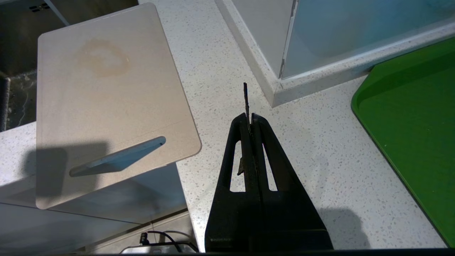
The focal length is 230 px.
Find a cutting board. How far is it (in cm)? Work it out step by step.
Location: (106, 107)
Opposite edges: (36, 124), (178, 76)
Size in pixels = √((178 − 36)² + (124 − 76)²) = 150 px
Real size ≈ 24.7 cm
Depth = focal length × real size / size in pixels = 230 × 24.7 / 150 = 37.9 cm
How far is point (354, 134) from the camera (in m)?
0.352
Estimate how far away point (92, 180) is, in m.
0.336
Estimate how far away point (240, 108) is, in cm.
38.5
